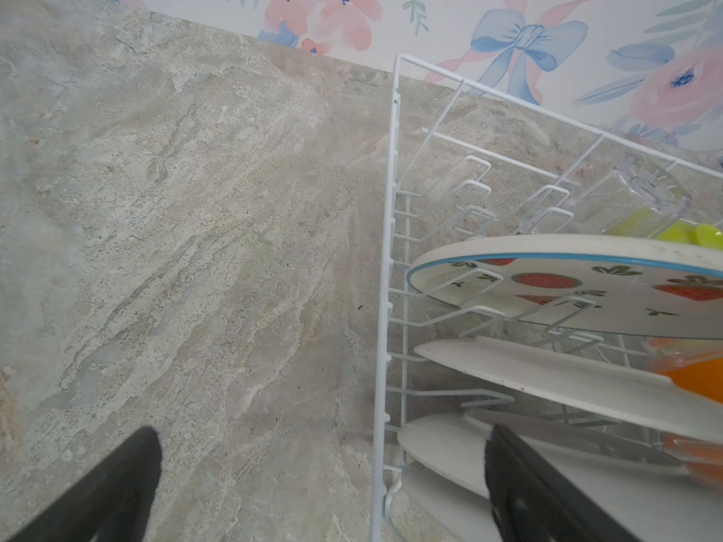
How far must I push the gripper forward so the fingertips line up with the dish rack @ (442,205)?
Approx. 29.2 centimetres.
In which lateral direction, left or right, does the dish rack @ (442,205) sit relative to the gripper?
It's right for the dish rack @ (442,205).
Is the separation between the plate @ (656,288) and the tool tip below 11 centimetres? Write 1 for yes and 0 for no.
0
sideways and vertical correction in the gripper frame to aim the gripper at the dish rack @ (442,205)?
Shift 13.7 centimetres right and 3.6 centimetres down.
